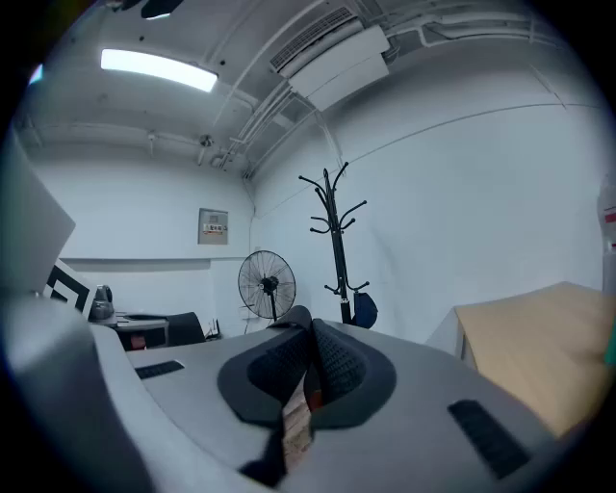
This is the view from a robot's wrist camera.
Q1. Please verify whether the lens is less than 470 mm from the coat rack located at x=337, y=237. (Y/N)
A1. N

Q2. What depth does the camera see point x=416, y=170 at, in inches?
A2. 39.1

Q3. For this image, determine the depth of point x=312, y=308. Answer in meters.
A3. 1.679

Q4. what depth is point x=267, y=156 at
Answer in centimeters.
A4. 234.6

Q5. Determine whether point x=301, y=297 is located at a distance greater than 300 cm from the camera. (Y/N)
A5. N

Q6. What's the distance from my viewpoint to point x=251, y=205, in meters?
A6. 2.694

